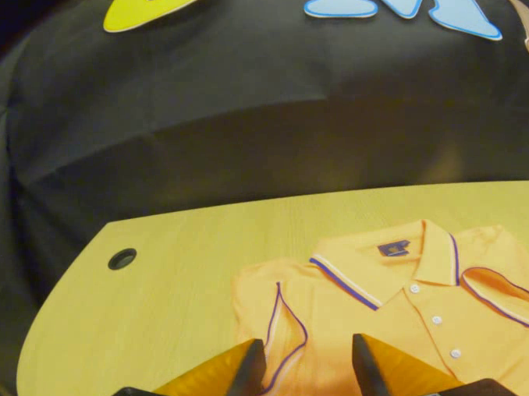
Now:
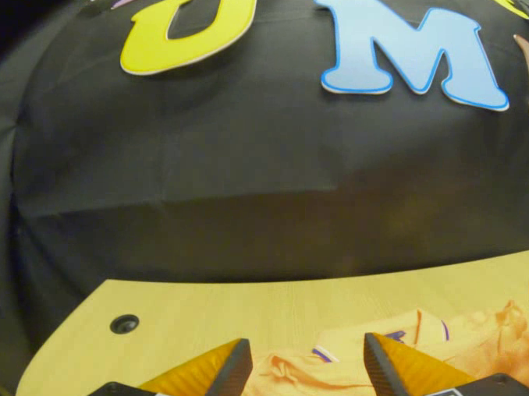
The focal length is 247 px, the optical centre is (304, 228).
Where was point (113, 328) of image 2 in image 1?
[111, 266]
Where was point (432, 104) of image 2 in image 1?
[421, 28]
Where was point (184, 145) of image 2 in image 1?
[172, 76]
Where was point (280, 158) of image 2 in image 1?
[268, 75]
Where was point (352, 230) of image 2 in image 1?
[348, 142]
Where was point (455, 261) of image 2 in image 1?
[459, 181]
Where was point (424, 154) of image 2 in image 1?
[416, 69]
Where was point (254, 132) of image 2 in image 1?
[241, 55]
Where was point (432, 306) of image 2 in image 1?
[438, 219]
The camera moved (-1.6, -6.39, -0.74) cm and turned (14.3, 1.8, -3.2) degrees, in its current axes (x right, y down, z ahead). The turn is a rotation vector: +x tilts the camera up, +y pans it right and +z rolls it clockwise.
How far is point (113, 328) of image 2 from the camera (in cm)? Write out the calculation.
In image 1: (111, 266)
Lens distortion: too large to triangulate
Depth by eye ≈ 28.6 cm
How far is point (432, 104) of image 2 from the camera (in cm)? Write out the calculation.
In image 1: (421, 28)
Lens distortion: too large to triangulate
Depth by eye ≈ 35.3 cm
